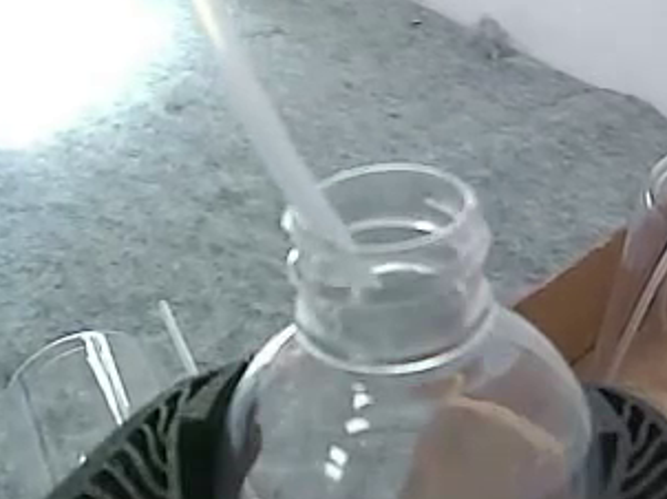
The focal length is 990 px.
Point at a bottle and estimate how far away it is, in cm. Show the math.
Location: (411, 427)
Opposite edges: (228, 444), (588, 444)
Apparent size = 588 − 228 = 360 px
True size ≈ 4.2 cm
Depth = focal length × true size / apparent size = 990 × 4.2 / 360 = 11.6 cm
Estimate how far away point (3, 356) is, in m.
0.309
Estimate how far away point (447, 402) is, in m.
0.110
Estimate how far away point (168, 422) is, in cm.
11.5
